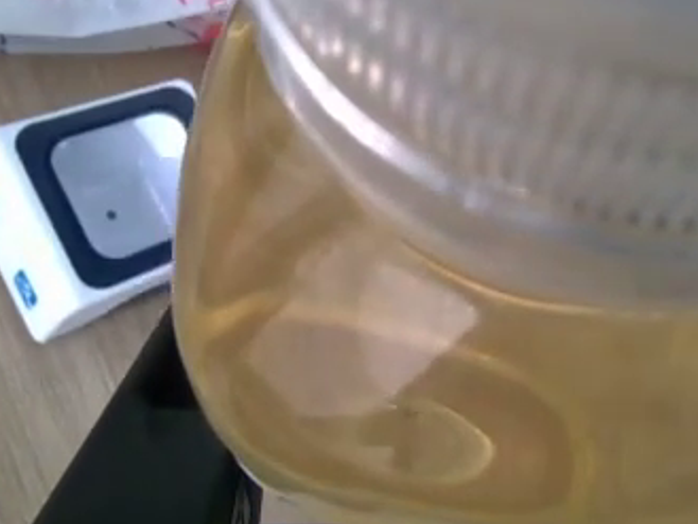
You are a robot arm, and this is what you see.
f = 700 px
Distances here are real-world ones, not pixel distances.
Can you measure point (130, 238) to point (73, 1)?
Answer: ~0.126 m
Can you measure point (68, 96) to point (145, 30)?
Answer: ~0.066 m
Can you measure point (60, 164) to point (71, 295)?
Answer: ~0.063 m
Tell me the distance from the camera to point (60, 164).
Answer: It's roughly 0.331 m from the lens.
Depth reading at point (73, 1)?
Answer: About 0.351 m.
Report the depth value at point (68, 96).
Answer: Close to 0.405 m.
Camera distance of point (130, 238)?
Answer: 0.336 m, roughly.
